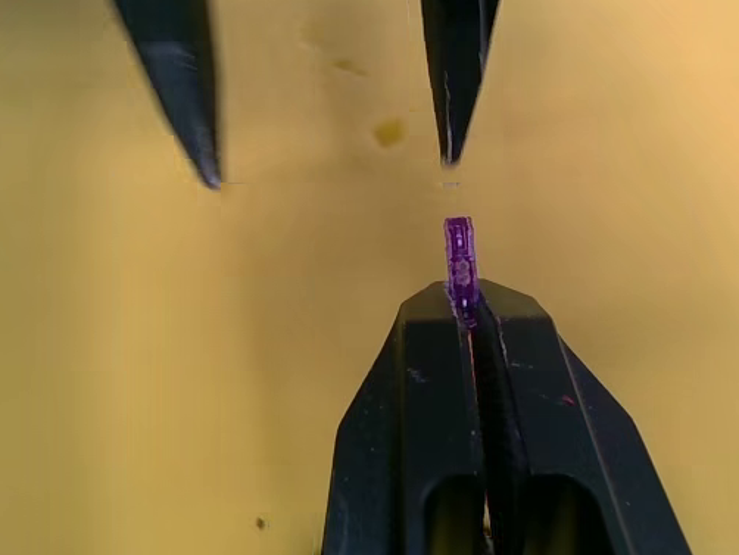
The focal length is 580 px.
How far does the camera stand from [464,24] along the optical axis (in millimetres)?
115

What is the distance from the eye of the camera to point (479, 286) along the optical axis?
0.315ft

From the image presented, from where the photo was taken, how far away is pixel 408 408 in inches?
2.56

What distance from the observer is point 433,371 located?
69mm

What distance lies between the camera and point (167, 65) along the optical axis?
113 millimetres

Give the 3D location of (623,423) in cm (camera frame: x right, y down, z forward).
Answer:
(2.9, 1.7, 6.5)

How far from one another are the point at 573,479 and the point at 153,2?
0.111 metres

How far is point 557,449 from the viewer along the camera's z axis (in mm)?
61

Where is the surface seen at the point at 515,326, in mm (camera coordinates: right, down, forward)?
(19, 6, 76)

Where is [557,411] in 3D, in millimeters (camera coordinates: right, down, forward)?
(21, 15, 65)

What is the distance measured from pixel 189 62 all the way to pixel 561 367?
9.0 cm

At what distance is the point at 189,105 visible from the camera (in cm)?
11.4

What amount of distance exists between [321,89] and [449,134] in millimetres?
101

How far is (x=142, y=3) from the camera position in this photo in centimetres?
11.3

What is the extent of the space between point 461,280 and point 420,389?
0.032 m

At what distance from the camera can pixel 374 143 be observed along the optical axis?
0.200 meters
